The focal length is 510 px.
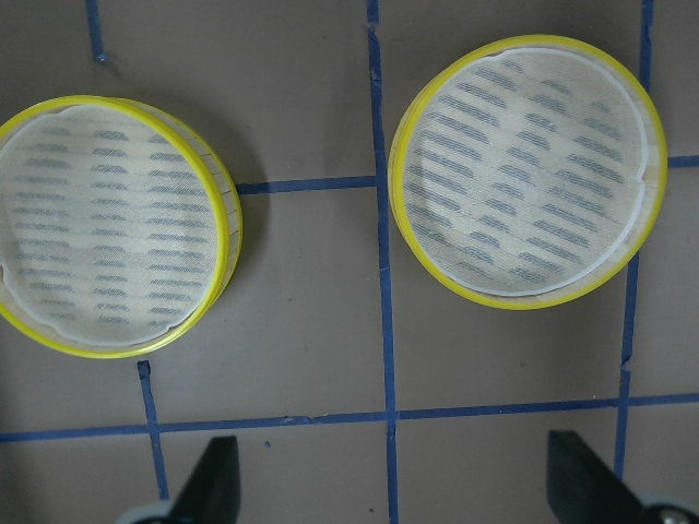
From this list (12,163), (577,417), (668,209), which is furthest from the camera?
(577,417)

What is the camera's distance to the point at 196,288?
458 millimetres

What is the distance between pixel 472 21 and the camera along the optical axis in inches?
17.31

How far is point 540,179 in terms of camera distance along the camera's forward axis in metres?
0.45

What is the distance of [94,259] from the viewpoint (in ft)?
1.49

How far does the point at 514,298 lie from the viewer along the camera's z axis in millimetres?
456

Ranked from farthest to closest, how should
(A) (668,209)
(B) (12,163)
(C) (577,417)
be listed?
(C) (577,417)
(A) (668,209)
(B) (12,163)

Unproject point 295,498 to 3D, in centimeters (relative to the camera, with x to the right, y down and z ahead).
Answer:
(-6.0, 25.1, 54.0)

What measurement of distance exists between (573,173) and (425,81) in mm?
154

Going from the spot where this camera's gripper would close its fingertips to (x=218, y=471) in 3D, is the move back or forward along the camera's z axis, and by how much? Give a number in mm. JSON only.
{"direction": "back", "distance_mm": 35}

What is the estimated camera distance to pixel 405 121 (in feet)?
1.48

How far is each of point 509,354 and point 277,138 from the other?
1.001ft

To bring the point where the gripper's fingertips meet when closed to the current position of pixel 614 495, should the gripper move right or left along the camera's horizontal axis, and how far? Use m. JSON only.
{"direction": "right", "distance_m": 0.046}

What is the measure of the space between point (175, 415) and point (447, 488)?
293mm

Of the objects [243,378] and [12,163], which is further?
[243,378]

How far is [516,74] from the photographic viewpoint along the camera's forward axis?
0.42 meters

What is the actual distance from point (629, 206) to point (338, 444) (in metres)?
0.36

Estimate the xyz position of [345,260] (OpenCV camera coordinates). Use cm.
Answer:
(-0.6, -0.2, 48.4)

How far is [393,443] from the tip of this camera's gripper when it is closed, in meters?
0.39

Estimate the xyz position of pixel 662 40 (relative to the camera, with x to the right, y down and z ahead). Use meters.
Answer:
(0.271, -0.193, 0.441)

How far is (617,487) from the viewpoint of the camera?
0.372 ft

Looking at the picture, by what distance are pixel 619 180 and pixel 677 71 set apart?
4.39 inches

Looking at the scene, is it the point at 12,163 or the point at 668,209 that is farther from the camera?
the point at 668,209

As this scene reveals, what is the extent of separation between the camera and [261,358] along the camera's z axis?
0.51 meters

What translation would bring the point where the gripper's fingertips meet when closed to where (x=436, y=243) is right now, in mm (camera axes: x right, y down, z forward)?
(64, -74, 295)

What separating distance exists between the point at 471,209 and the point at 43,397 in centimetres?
46.5

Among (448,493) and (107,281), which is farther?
(448,493)
